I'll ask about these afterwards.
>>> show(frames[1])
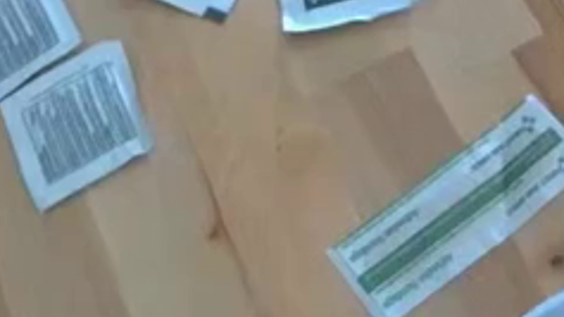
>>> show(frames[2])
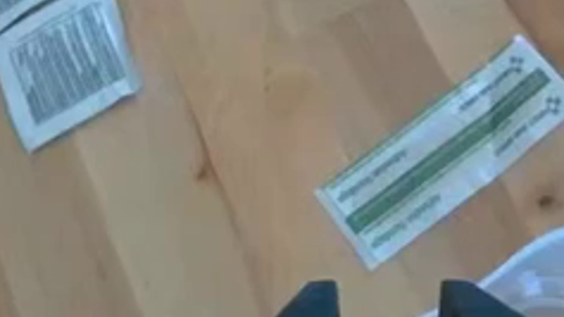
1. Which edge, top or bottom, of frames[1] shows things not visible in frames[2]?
Top.
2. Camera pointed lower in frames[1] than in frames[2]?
No.
